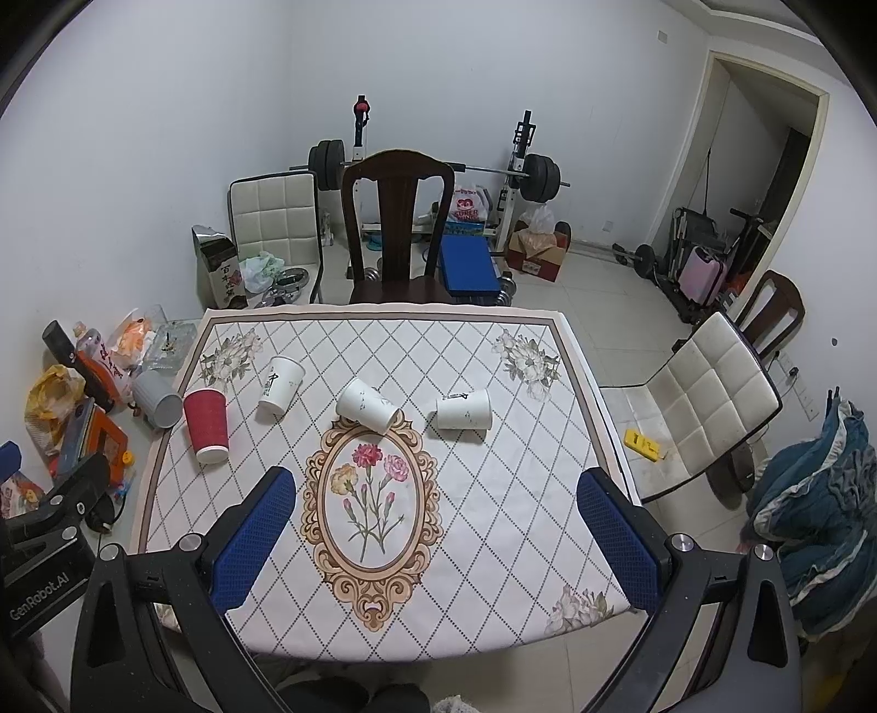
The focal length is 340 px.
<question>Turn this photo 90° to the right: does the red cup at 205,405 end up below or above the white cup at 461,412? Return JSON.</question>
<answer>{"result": "above"}</answer>
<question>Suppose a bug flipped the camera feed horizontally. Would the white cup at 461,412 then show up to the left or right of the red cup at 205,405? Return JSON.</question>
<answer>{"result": "left"}</answer>
